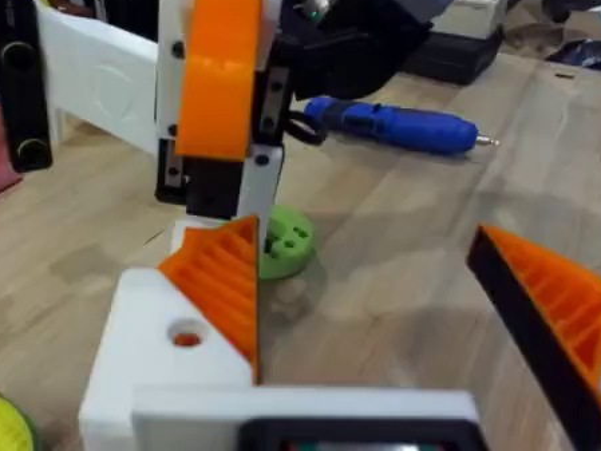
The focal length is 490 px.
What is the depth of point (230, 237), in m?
0.173
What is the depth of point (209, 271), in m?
0.163
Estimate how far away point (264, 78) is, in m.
0.232
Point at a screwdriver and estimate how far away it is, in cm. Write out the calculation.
Location: (433, 131)
Opposite edges: (304, 111), (498, 143)
Apparent size = √((498 - 304)² + (143 - 111)²) = 197 px
True size ≈ 23.3 cm
Depth = focal length × true size / apparent size = 490 × 23.3 / 197 = 58.0 cm
